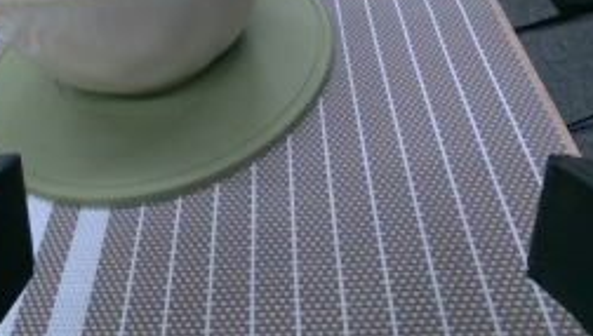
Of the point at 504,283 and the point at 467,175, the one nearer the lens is the point at 504,283.
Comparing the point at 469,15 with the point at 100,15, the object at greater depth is the point at 469,15.
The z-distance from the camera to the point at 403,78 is 204 millimetres.
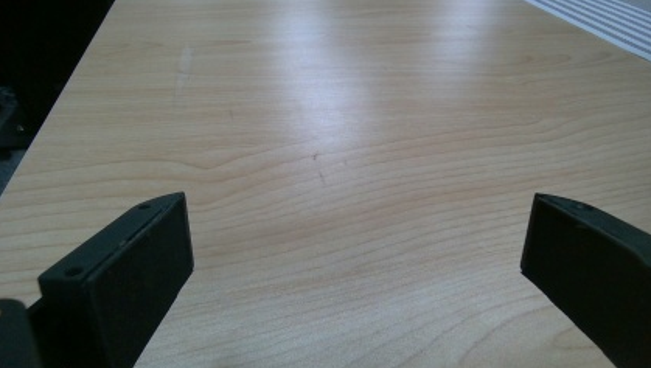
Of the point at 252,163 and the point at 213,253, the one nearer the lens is the point at 213,253.
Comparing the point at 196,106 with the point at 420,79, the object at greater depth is the point at 420,79.
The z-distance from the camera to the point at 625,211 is 174 millimetres.
